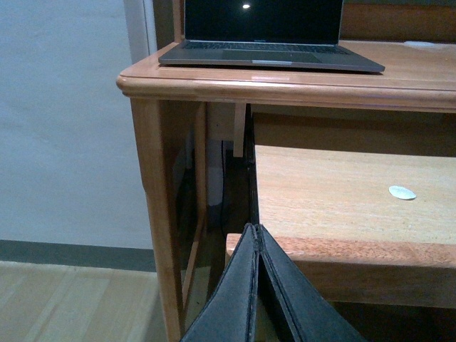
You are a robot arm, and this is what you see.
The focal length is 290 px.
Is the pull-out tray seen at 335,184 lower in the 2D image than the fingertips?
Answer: No
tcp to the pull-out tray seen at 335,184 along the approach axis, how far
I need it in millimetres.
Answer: 173 millimetres
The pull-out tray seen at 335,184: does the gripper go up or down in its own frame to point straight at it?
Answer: Down
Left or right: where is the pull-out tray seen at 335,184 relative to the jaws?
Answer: Right
